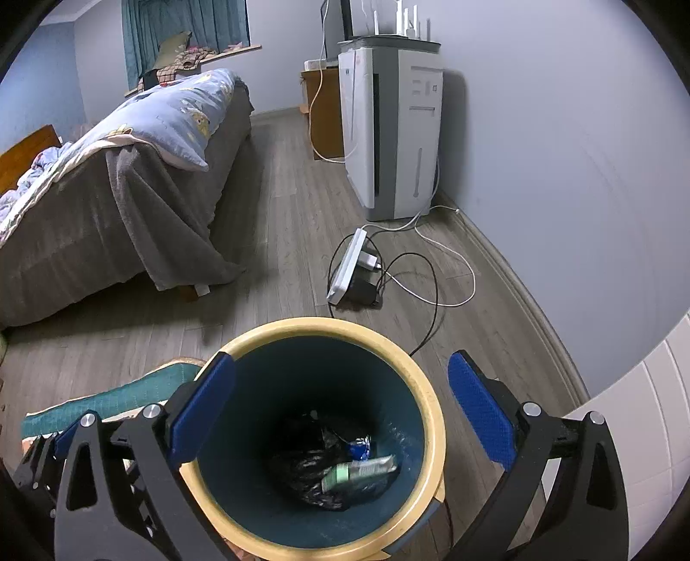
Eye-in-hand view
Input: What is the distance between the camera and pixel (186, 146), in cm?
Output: 49.1 centimetres
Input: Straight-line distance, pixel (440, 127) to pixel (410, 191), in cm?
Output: 25.8 centimetres
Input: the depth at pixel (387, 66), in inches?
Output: 20.1 inches
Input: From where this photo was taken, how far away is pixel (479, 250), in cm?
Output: 70.1 centimetres
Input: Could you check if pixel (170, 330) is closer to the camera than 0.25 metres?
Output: No
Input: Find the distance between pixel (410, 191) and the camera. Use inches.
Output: 31.9 inches
